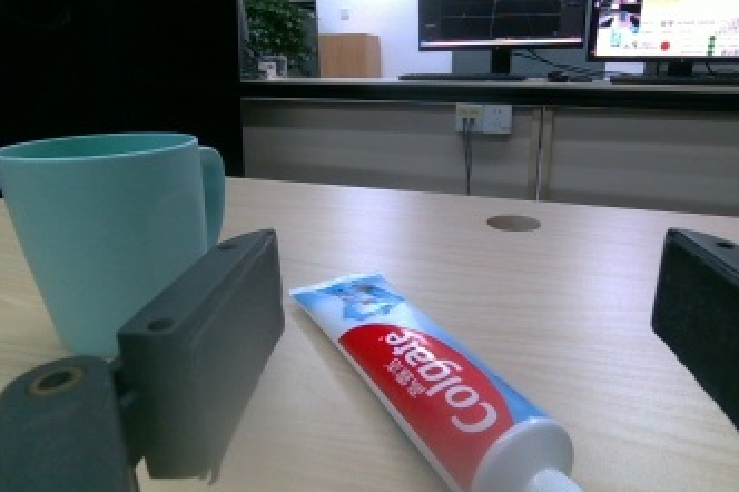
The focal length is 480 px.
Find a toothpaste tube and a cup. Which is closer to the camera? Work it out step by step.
Toothpaste tube: at (495, 446), depth ≈ 13.6 cm
Cup: at (114, 197), depth ≈ 20.8 cm
Compare the depths: 13.6 < 20.8
Closer to the camera: toothpaste tube
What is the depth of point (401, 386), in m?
0.176
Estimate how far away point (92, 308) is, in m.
0.223
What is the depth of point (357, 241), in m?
0.394
